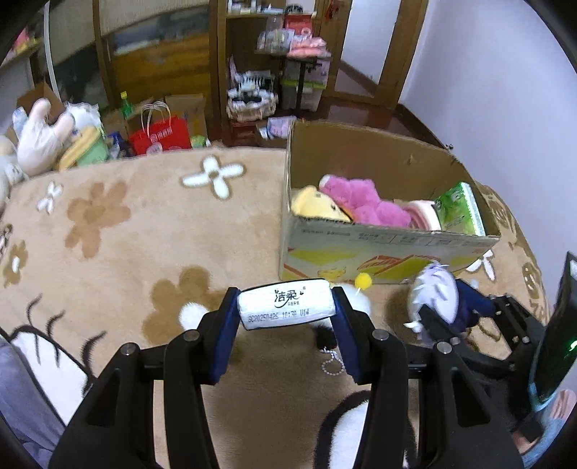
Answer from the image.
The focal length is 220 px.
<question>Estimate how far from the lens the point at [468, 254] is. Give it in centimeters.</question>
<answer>18.1 centimeters</answer>
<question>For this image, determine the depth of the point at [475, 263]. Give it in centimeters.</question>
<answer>25.9 centimeters</answer>
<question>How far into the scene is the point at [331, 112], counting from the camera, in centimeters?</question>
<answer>145.8 centimeters</answer>
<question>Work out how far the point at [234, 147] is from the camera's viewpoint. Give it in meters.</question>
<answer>1.056 meters</answer>
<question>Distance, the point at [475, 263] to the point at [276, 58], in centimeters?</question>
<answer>123.2 centimeters</answer>
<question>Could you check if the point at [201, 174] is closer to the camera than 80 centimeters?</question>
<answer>Yep</answer>
